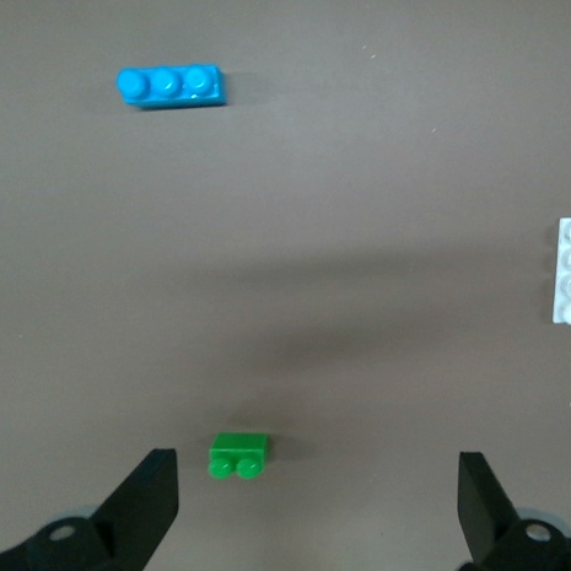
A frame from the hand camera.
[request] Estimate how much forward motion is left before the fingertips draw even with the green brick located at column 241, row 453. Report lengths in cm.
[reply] approx. 38.0 centimetres
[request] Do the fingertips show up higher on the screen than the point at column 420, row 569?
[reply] yes
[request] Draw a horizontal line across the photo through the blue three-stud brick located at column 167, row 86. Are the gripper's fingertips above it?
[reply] no
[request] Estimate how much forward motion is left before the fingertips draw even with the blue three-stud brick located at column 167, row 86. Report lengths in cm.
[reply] approx. 31.2 centimetres
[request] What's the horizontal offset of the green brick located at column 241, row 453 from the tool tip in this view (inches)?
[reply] left 4.7 inches
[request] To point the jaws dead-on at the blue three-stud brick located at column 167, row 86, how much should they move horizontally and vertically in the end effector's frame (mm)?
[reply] left 166 millimetres and up 224 millimetres
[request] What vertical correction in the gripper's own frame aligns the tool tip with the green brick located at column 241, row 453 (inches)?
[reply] down 6.9 inches
